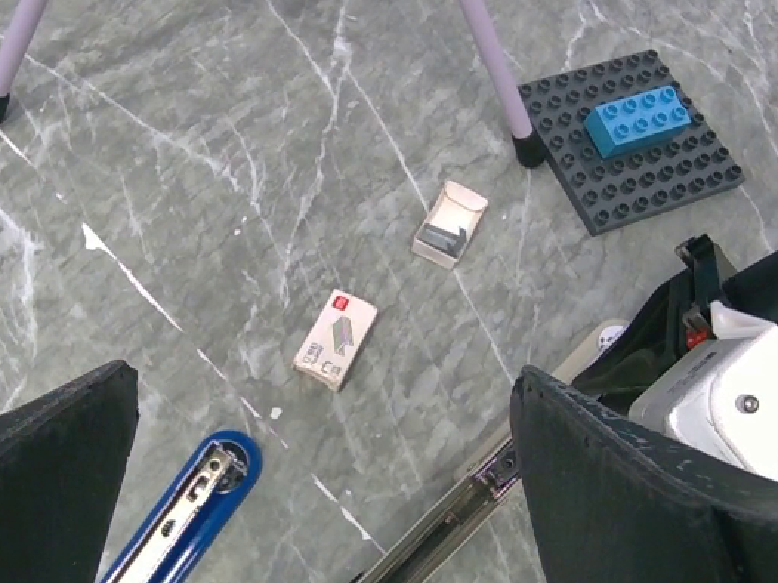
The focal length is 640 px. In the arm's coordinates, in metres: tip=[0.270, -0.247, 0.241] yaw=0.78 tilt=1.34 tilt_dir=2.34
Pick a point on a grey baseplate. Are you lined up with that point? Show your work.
Grey baseplate: at (635, 185)
Spot straight below the gripper: (304, 512)
Error right in the image ≈ 0.218 m
Error up in the image ≈ 0.218 m
Image right, in the arm's axes = (cos(yaw), sin(yaw)) = (cos(0.78), sin(0.78)) = (0.711, 0.703)
Image up, in the arm's axes = (-sin(yaw), cos(yaw)) = (-0.703, 0.711)
Move = error right × image right + error up × image up = 0.218 × (0.711, 0.703) + 0.218 × (-0.703, 0.711) = (0.002, 0.308) m
Target = tip + move = (0.270, -0.247) + (0.002, 0.308) = (0.272, 0.061) m
Length of the move = √(0.002² + 0.308²) = 0.308 m
Lined up (within 0.02 m)? 0.308 ≥ 0.02, so no
